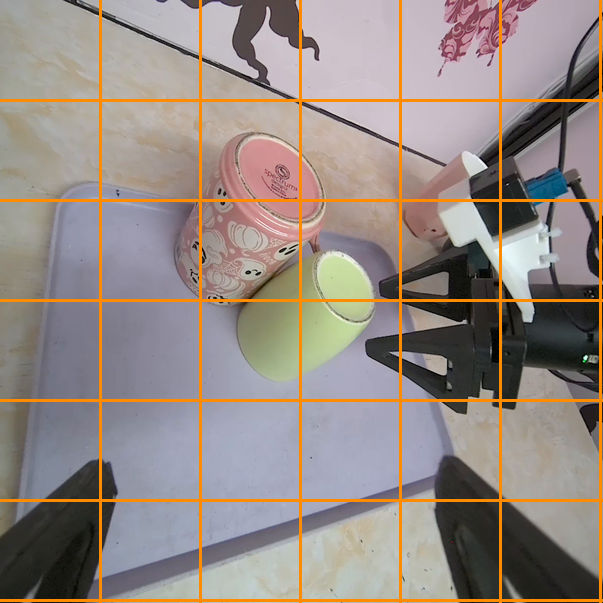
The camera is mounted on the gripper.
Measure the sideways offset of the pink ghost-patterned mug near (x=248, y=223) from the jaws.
Left: 1.3cm
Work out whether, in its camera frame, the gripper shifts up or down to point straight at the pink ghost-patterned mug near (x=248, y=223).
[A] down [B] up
[B]
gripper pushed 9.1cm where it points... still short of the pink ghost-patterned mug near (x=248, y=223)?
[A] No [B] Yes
[B]
